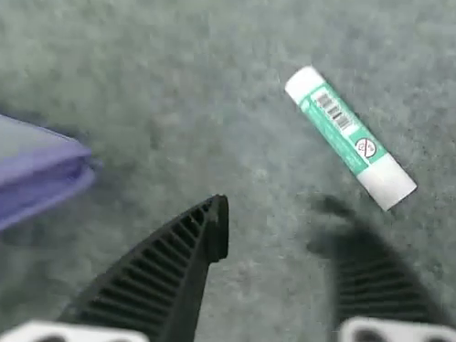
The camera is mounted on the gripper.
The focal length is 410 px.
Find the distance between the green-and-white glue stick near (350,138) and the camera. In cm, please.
~20.5 cm

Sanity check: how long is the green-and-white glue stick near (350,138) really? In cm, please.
~8.4 cm

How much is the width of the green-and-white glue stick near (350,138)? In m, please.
~0.019 m

